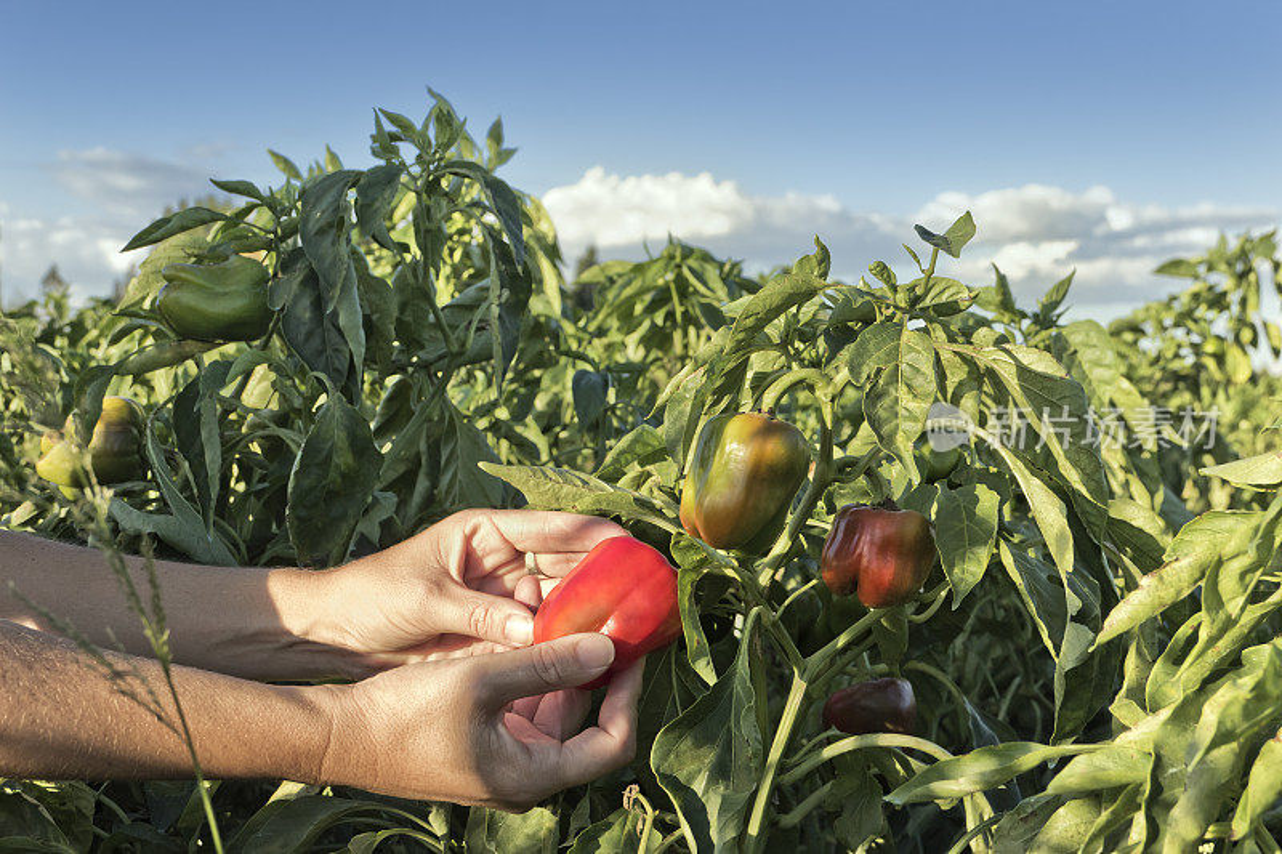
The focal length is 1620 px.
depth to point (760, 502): 33.8 in.
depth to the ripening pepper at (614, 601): 35.9 in.
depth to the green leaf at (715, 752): 33.3 in.
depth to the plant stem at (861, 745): 33.5 in.
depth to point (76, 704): 33.6 in.
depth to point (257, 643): 43.5 in.
